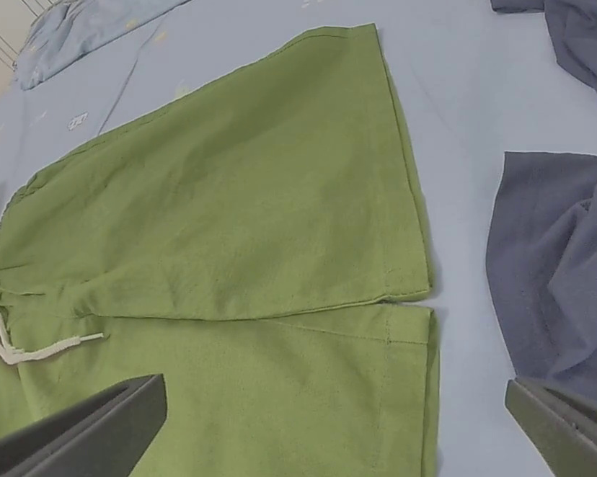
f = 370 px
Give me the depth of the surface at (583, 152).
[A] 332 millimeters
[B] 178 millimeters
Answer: [B]
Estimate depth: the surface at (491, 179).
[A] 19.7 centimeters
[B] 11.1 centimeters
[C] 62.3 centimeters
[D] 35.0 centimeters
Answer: [A]
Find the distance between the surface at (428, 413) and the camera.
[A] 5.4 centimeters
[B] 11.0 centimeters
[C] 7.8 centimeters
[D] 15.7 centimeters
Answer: [D]
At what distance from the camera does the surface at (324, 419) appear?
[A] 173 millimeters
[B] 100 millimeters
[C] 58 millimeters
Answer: [A]
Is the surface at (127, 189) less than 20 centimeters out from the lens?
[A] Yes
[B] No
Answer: [B]
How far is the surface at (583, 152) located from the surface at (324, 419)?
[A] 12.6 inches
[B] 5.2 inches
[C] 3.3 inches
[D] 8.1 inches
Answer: [D]
